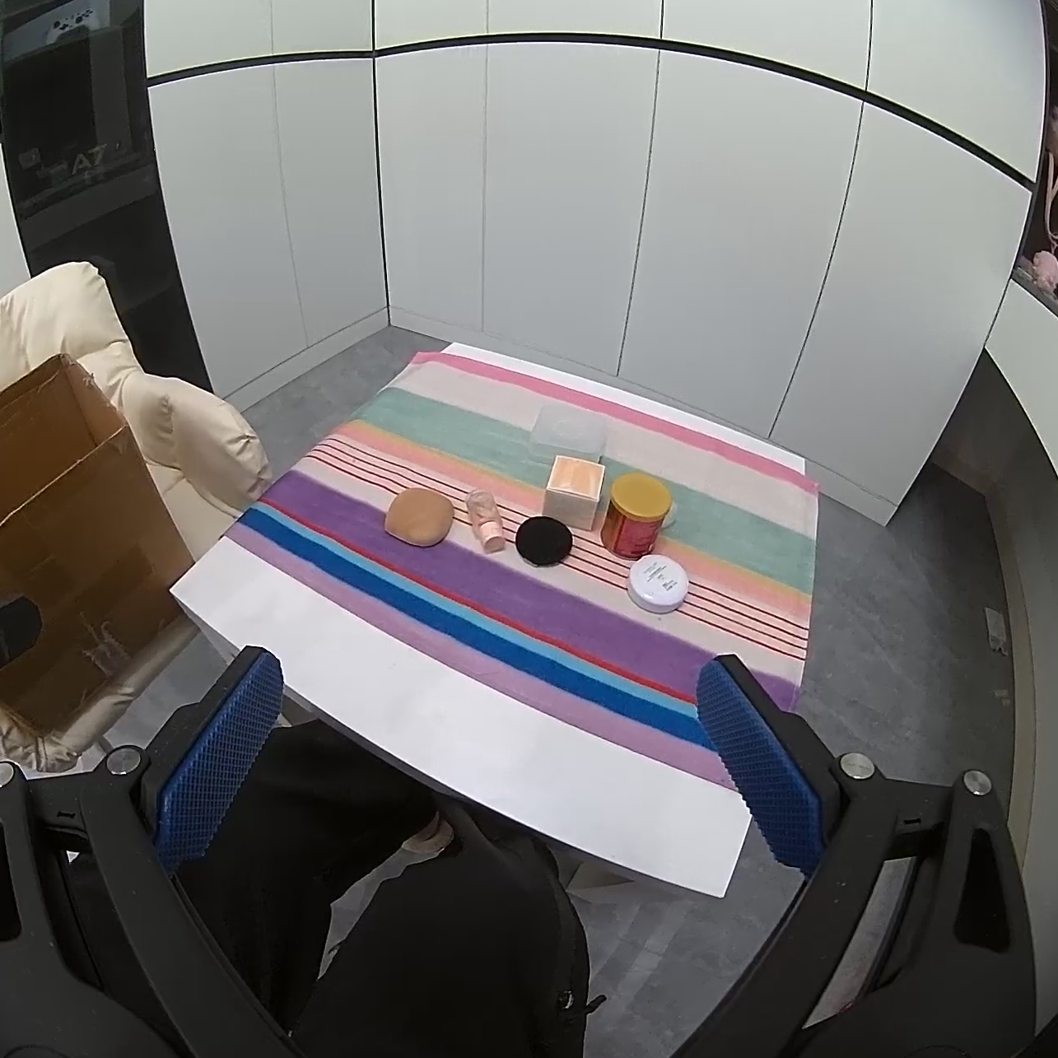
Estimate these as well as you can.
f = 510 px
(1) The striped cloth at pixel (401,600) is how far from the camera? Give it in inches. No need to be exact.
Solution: 17 in
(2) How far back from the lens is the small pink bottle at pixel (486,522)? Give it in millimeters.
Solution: 487 mm
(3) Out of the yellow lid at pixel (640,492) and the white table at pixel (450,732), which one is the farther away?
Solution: the yellow lid
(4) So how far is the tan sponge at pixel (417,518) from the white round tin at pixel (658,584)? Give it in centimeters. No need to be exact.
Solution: 23 cm
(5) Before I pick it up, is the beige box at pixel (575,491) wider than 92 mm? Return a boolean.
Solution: false
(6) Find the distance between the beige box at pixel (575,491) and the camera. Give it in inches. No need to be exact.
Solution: 18 in
